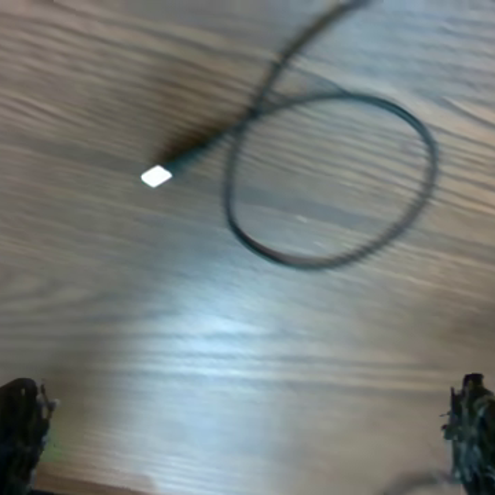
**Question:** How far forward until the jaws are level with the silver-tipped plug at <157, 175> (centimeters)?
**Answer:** 18 centimeters

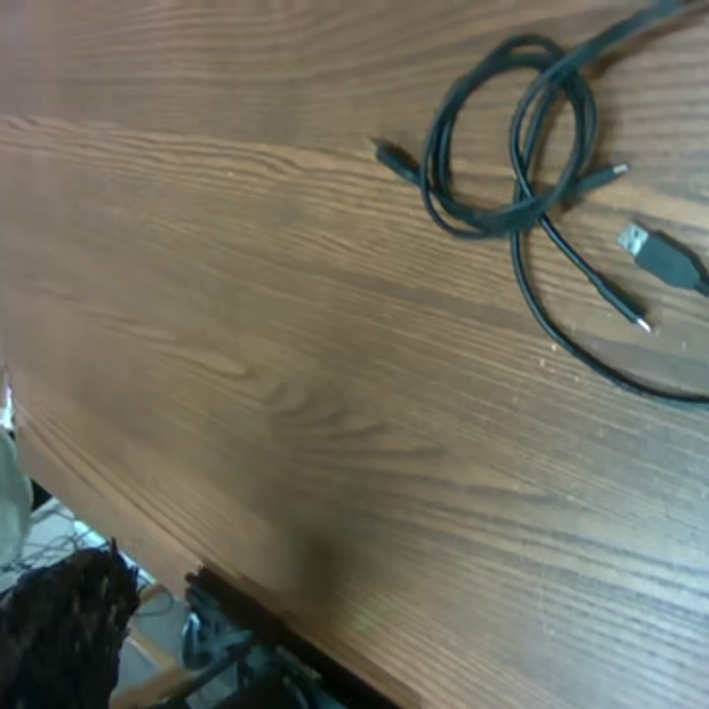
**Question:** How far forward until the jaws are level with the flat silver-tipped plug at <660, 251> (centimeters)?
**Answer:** 20 centimeters

